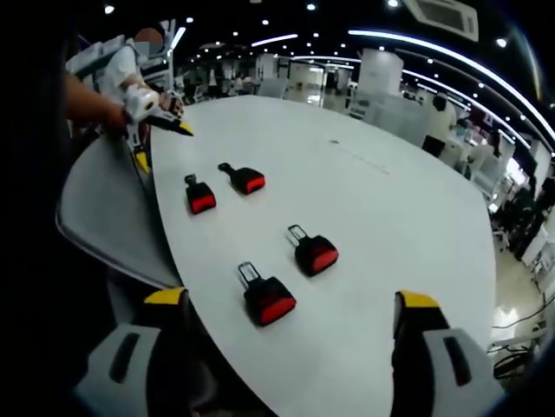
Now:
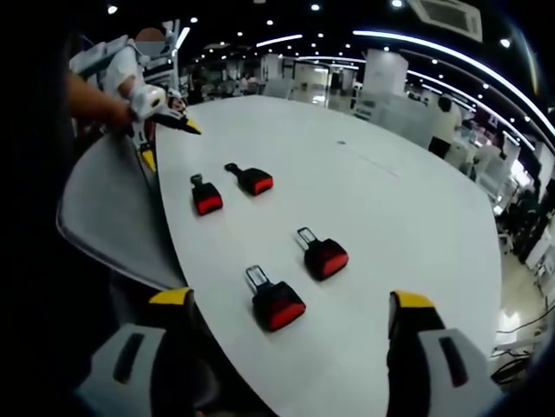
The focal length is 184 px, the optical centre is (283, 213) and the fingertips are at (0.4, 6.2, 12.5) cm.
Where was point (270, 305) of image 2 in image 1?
[261, 300]
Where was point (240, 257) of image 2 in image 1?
[233, 254]
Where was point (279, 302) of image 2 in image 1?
[270, 297]
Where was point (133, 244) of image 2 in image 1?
[130, 242]
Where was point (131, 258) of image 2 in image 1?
[128, 256]
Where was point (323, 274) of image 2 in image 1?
[314, 270]
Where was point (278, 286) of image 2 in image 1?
[269, 281]
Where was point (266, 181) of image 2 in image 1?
[258, 180]
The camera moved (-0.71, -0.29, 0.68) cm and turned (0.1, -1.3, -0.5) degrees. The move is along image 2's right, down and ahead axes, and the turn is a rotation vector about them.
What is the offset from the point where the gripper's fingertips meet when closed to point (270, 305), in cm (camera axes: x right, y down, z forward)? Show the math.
Match in image 1: (261, 300)
Lens distortion: small
With the camera's turn undone = (261, 300) rotated by (-0.1, 1.3, 0.5) degrees = (264, 300)
Disparity in x = 264 − 270 = -6 px, too small to triangulate
Depth by eye ≈ 18.1 cm
Right of the camera ≈ -1.3 cm
Down from the camera ≈ 10.0 cm
Offset = (right, down, depth) − fingertips = (-1.3, 10.0, 18.1) − (0.4, 6.2, 12.5) = (-1.7, 3.8, 5.6) cm
Would the fingertips close on that exact spot? no
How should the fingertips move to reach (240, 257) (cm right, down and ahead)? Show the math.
Match in image 1: (233, 254)
Lens distortion: small
With the camera's turn undone = (233, 254) rotated by (-0.1, 1.3, 0.5) degrees = (237, 254)
Disparity in x = 237 − 240 = -3 px, too small to triangulate
Depth by eye ≈ 25.7 cm
Right of the camera ≈ -6.1 cm
Down from the camera ≈ 6.4 cm
Offset = (right, down, depth) − fingertips = (-6.1, 6.4, 25.7) − (0.4, 6.2, 12.5) = (-6.5, 0.2, 13.2) cm
Would the fingertips close on that exact spot? no
